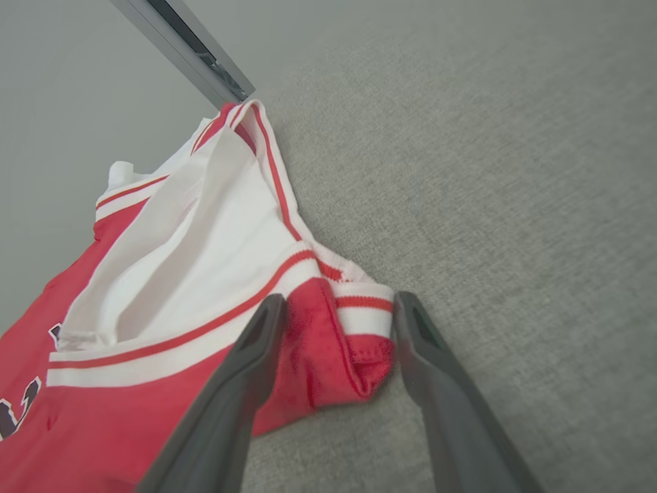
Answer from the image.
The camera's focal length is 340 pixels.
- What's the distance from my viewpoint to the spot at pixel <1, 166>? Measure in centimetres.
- 53.2 cm
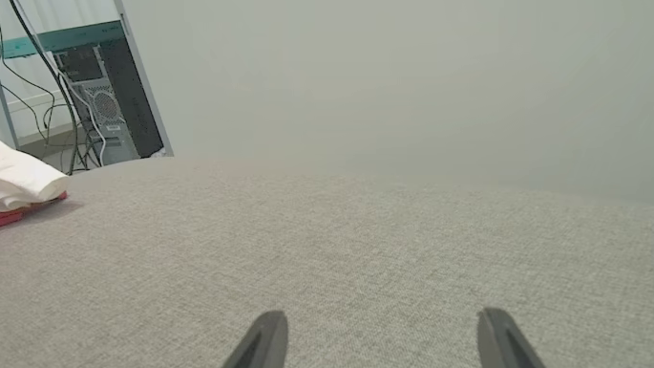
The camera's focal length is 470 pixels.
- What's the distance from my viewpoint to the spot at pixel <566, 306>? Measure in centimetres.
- 15.0 cm
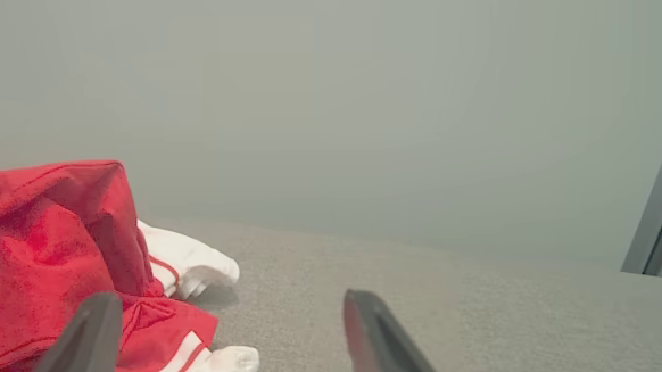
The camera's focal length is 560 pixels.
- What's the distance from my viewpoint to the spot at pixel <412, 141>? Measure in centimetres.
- 73.2 cm
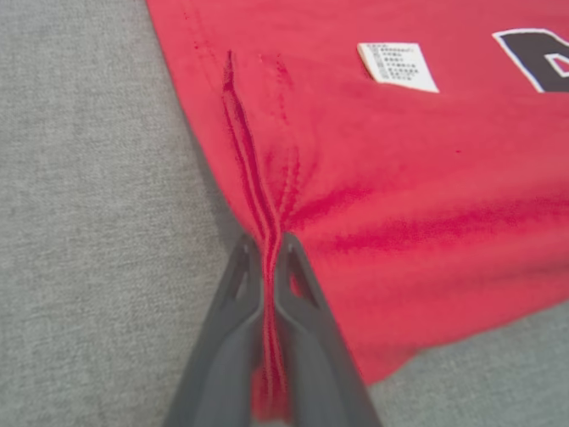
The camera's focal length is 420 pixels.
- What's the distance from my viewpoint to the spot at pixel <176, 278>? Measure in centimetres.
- 11.8 cm
